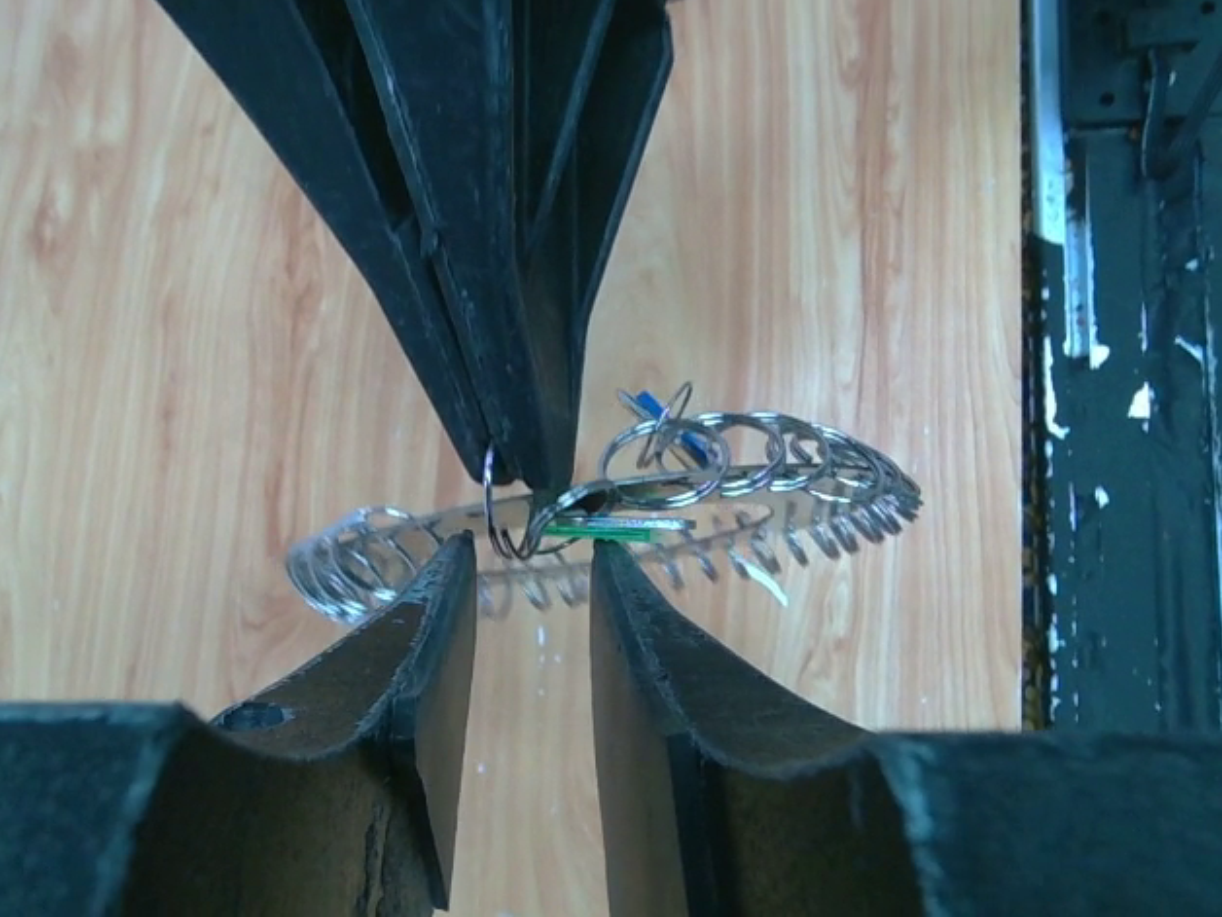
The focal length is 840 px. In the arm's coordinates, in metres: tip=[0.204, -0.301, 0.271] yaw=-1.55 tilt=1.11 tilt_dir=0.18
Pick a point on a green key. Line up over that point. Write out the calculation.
Green key: pixel (617, 532)
Where the gripper would land: (694, 598)
Offset right in the image ~ 0.015 m, ignoring height (the point only appears left of the landing spot because of the viewpoint)
Offset up in the image ~ 0.005 m
Image right, in the arm's axes = (cos(yaw), sin(yaw)) = (cos(-1.55), sin(-1.55)) = (0.021, -1.000)
Image up, in the arm's axes = (-sin(yaw), cos(yaw)) = (1.000, 0.021)
Move = offset right * image right + offset up * image up = 0.015 * (0.021, -1.000) + 0.005 * (1.000, 0.021) = (0.005, -0.015) m
Target = tip + move = (0.204, -0.301) + (0.005, -0.015) = (0.209, -0.316) m
Distance to move = sqrt(0.005**2 + (-0.015)**2) = 0.016 m
Already lined up (within 0.02 m)? 0.016 < 0.02, so yes
